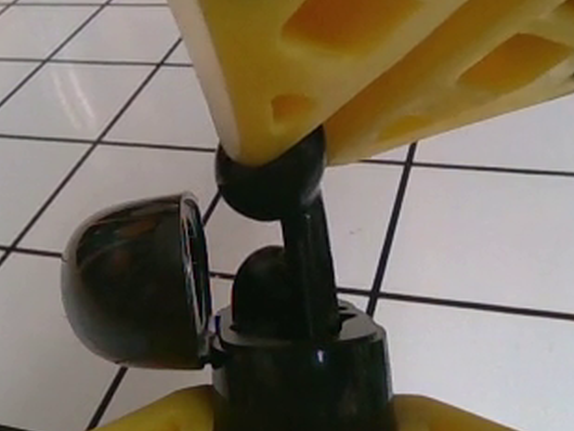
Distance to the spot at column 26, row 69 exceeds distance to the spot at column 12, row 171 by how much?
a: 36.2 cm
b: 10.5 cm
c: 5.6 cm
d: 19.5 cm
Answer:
b: 10.5 cm
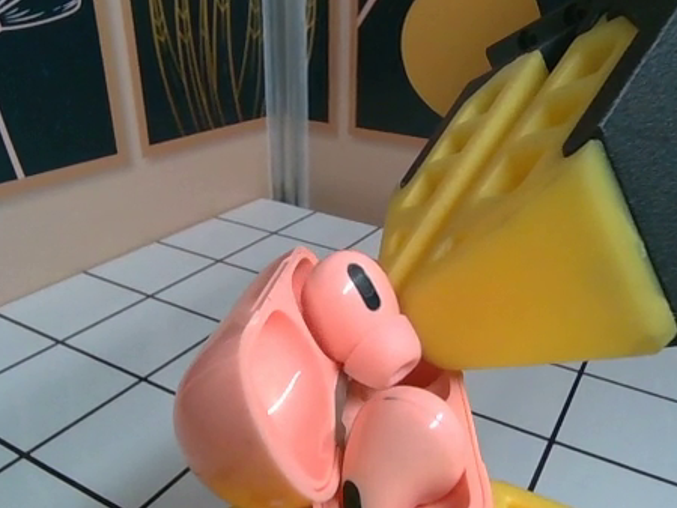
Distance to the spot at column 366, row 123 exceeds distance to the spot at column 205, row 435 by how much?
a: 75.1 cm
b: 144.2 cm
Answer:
a: 75.1 cm
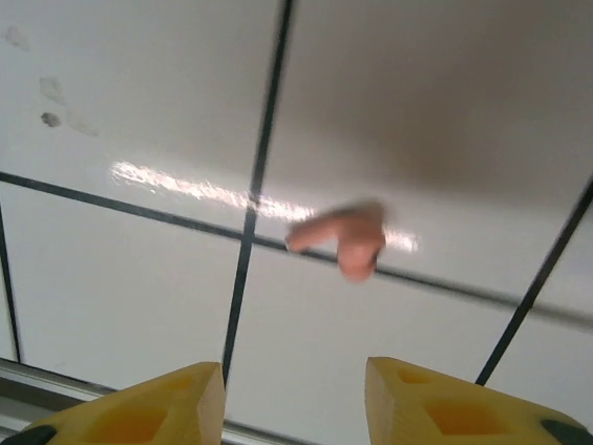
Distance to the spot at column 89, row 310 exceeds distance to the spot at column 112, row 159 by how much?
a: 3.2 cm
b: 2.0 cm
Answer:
a: 3.2 cm
